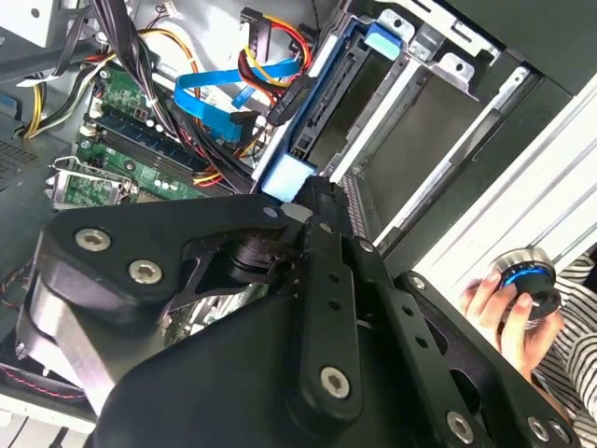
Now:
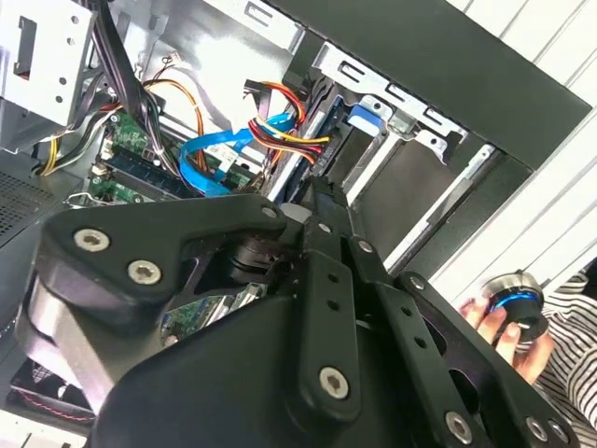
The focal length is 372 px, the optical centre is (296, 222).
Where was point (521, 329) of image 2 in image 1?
[532, 305]
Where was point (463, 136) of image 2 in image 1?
[494, 57]
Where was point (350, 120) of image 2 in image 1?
[367, 41]
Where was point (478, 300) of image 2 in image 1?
[487, 277]
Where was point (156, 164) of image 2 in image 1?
[149, 125]
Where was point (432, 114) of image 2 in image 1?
[461, 28]
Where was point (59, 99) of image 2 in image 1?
[35, 13]
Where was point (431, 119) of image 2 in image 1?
[460, 35]
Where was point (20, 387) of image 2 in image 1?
[2, 363]
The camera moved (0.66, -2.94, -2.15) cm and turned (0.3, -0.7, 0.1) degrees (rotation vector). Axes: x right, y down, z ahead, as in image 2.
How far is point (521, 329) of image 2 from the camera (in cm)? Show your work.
In image 1: (532, 305)
Lens distortion: small
Without the rotation = (532, 305) rotated by (-0.3, 0.7, -0.1) degrees = (539, 307)
Parallax in y = 307 - 329 = -22 px
Pixels from centre = 307 - 222 = 85 px
Depth = (focal length * move down - pixels from centre * move ahead) / parallax = (372 * (-2.94) - 85 * (-2.15)) / (-22) = (-1093.68 - (-182.75)) / (-22) = -910.93 / (-22) = 41.4 cm
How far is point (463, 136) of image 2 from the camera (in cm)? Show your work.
In image 1: (494, 57)
Lens distortion: small
Without the rotation = (494, 57) rotated by (-0.3, 0.7, -0.1) degrees = (499, 58)
Parallax in y = 58 - 136 = -78 px
Pixels from centre = 58 - 222 = -164 px
Depth = (focal length * move down - pixels from centre * move ahead) / parallax = (372 * (-2.94) - (-164) * (-2.15)) / (-78) = (-1093.68 - 352.6) / (-78) = -1446.28 / (-78) = 18.5 cm
